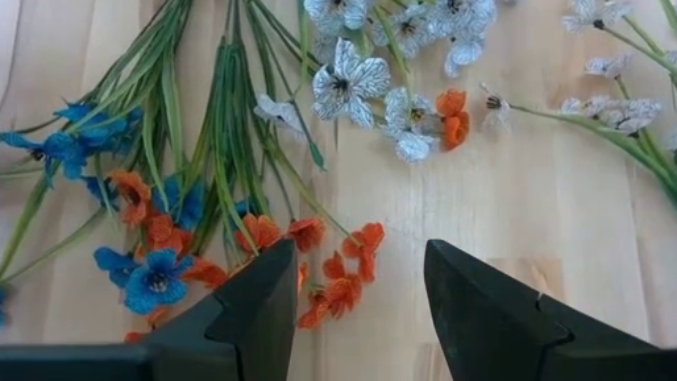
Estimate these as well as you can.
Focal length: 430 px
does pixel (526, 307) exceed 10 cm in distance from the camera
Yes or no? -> no
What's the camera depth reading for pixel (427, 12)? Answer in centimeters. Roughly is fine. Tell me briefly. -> The estimated depth of pixel (427, 12) from the camera is 26 cm.
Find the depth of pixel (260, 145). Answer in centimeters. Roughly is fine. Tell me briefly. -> From the viewpoint of this photo, pixel (260, 145) is 27 cm away.
